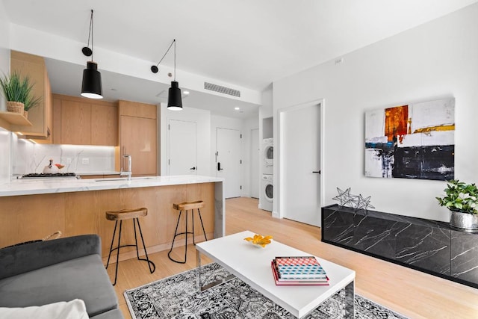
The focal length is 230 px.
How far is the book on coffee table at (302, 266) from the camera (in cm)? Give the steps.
Opposite edges: (274, 269), (324, 269)
True size ≈ 30.8 cm
Size in pixels = 324 - 274 = 50 px
Depth = focal length * true size / size in pixels = 230 * 30.8 / 50 = 141.7 cm
